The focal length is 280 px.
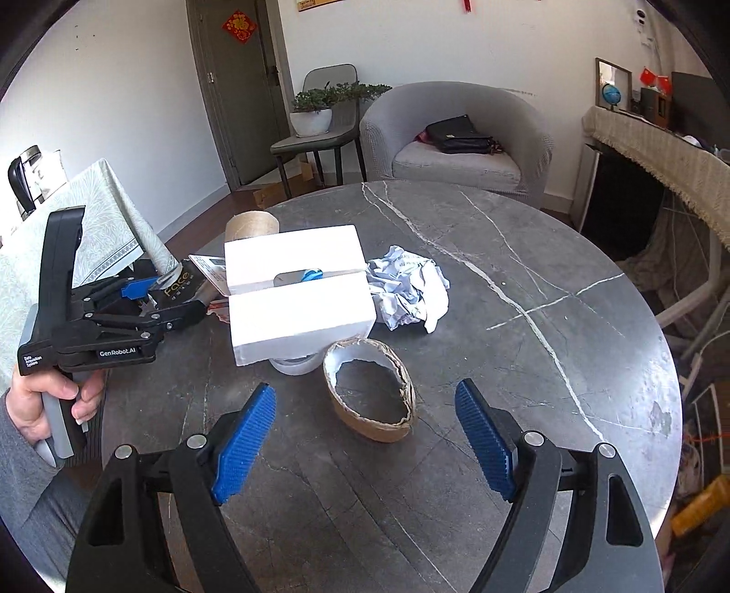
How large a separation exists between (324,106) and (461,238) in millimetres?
1216

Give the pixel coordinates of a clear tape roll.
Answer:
(294, 364)

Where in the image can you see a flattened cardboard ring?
(372, 397)

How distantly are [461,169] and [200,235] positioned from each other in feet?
5.22

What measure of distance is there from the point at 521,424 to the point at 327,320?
0.11 metres

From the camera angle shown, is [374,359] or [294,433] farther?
[374,359]

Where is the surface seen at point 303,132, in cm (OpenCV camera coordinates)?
(-31.3, -90.0, 121.8)

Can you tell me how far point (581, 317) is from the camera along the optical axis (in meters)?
0.16

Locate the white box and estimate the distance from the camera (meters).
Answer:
[296,291], 0.136 meters

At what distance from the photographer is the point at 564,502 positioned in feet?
0.27

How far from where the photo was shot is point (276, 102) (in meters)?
2.12

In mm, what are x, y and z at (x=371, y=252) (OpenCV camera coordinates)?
(6, -47, 238)

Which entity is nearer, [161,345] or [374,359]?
[374,359]

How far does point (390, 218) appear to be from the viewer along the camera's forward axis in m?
0.28

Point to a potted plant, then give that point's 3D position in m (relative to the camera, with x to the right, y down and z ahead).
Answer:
(315, 114), at (-0.238, -0.943, 1.117)

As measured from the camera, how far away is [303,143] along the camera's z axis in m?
1.14

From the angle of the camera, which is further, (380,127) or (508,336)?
(380,127)

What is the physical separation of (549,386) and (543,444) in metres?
0.09

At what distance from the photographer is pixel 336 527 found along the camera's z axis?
9.7cm

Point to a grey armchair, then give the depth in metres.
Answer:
(449, 165), 0.869 metres

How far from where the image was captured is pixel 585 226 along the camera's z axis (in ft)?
3.46

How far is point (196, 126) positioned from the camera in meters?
1.56
